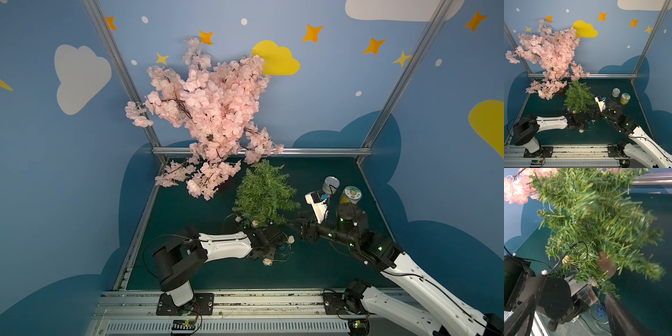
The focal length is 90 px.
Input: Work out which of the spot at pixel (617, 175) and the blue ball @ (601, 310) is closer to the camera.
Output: The spot at pixel (617, 175)
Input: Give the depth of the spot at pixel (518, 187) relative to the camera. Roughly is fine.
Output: 0.22 m
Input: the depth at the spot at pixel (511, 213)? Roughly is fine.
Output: 0.53 m
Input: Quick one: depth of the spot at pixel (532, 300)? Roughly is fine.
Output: 0.08 m
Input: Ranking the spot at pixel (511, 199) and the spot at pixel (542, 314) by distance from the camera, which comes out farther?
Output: The spot at pixel (511, 199)
